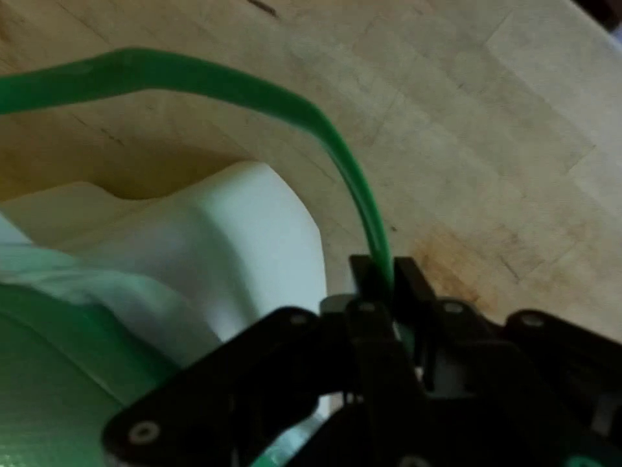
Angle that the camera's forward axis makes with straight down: 23°
